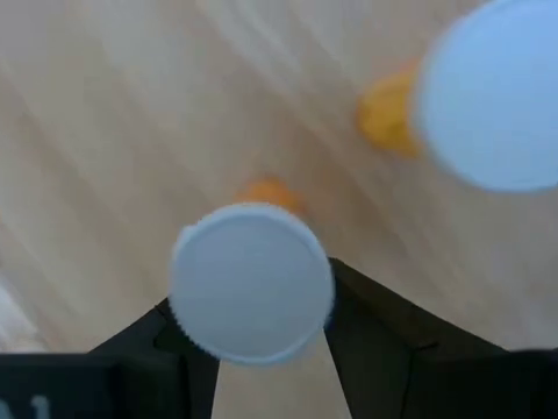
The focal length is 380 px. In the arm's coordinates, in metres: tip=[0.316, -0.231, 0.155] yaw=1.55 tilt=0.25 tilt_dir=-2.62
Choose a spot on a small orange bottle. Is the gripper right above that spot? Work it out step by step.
Small orange bottle: pixel (254, 283)
Spot straight below the gripper: (273, 274)
Error right in the picture ≈ -0.001 m
Error up in the picture ≈ 0.015 m, after correcting for the viewing angle (in raw pixels, the point is below the landing spot)
Picture right, in the arm's axes = (cos(yaw), sin(yaw)) = (cos(1.55), sin(1.55)) = (0.021, 1.000)
Picture up, in the arm's axes = (-sin(yaw), cos(yaw)) = (-1.000, 0.021)
Move = error right · picture right + error up · picture up = -0.001 · (0.021, 1.000) + 0.015 · (-1.000, 0.021) = (-0.015, -0.001) m
New position = tip + move = (0.316, -0.231) + (-0.015, -0.001) = (0.301, -0.232) m
Length of the move = √((-0.015)² + (-0.001)²) = 0.015 m
Lined up (within 0.02 m)? 0.015 < 0.02, so yes
